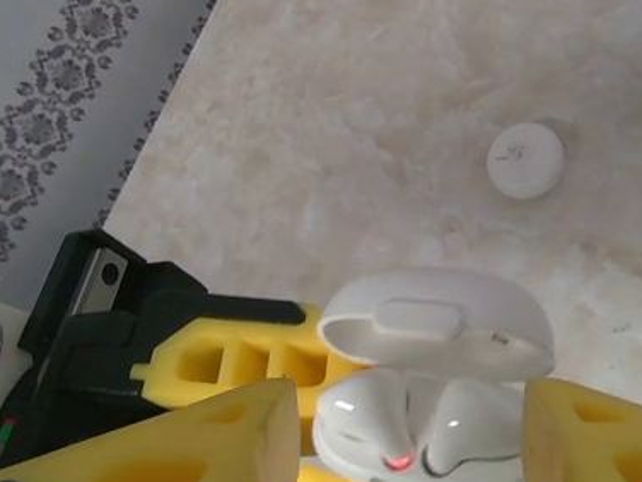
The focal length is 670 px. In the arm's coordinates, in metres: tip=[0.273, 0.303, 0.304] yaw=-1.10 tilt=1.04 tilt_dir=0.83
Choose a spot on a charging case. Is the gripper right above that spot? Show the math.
Charging case: pixel (437, 325)
Spot straight below the gripper: (504, 432)
Offset right in the picture ≈ -0.005 m
Offset up in the picture ≈ 0.016 m
Picture right, in the arm's axes = (cos(yaw), sin(yaw)) = (cos(-1.10), sin(-1.10)) = (0.454, -0.891)
Picture up, in the arm's axes = (-sin(yaw), cos(yaw)) = (0.891, 0.454)
Move = offset right × picture right + offset up × picture up = -0.005 × (0.454, -0.891) + 0.016 × (0.891, 0.454) = (0.012, 0.012) m
New position = tip + move = (0.273, 0.303) + (0.012, 0.012) = (0.285, 0.315) m
Length of the move = √(0.012² + 0.012²) = 0.017 m
Lined up (within 0.02 m)? 0.017 < 0.02, so yes
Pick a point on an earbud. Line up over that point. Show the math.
Earbud: pixel (477, 416)
Spot straight below the gripper: (504, 432)
Offset right in the picture ≈ -0.004 m
Offset up in the picture ≈ 0.002 m
Picture right, in the arm's axes = (cos(yaw), sin(yaw)) = (cos(-1.10), sin(-1.10)) = (0.454, -0.891)
Picture up, in the arm's axes = (-sin(yaw), cos(yaw)) = (0.891, 0.454)
Move = offset right × picture right + offset up × picture up = -0.004 × (0.454, -0.891) + 0.002 × (0.891, 0.454) = (0.000, 0.004) m
New position = tip + move = (0.273, 0.303) + (0.000, 0.004) = (0.273, 0.307) m
Length of the move = √(0.000² + 0.004²) = 0.004 m
Lined up before moving (within 0.02 m)? 0.004 < 0.02, so yes
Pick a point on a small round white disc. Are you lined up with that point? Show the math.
Small round white disc: pixel (526, 158)
Spot straight below the gripper: (504, 432)
Offset right in the picture ≈ -0.074 m, after correcting for the viewing angle (in raw pixels, the point is right of the landing spot)
Offset up in the picture ≈ 0.181 m
Picture right, in the arm's axes = (cos(yaw), sin(yaw)) = (cos(-1.10), sin(-1.10)) = (0.454, -0.891)
Picture up, in the arm's axes = (-sin(yaw), cos(yaw)) = (0.891, 0.454)
Move = offset right × picture right + offset up × picture up = -0.074 × (0.454, -0.891) + 0.181 × (0.891, 0.454) = (0.128, 0.148) m
New position = tip + move = (0.273, 0.303) + (0.128, 0.148) = (0.401, 0.451) m
Length of the move = √(0.128² + 0.148²) = 0.196 m
Lined up (within 0.02 m)? 0.196 ≥ 0.02, so no
